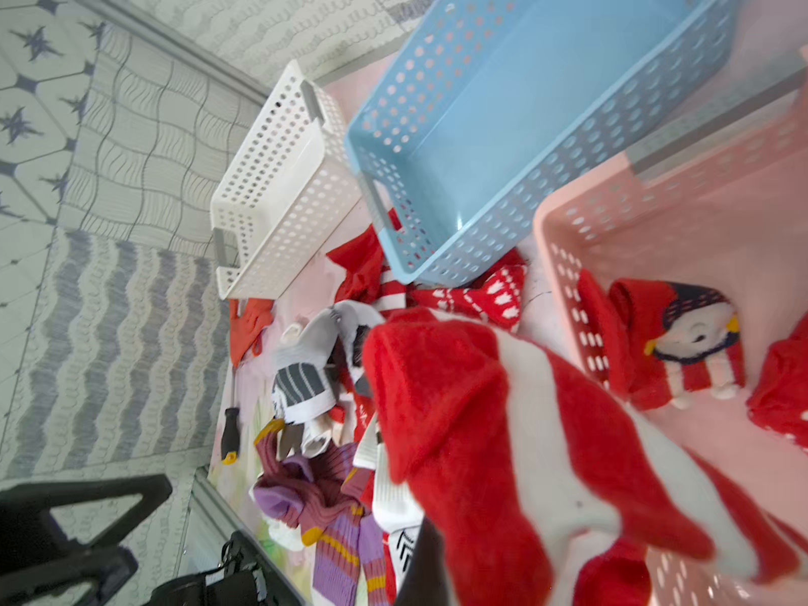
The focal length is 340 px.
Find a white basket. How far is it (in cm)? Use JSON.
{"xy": [291, 219], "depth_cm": 45.4}
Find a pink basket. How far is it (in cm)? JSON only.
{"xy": [779, 194], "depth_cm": 21.7}
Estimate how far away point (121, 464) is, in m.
0.59
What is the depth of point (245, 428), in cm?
58.9
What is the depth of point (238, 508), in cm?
56.7
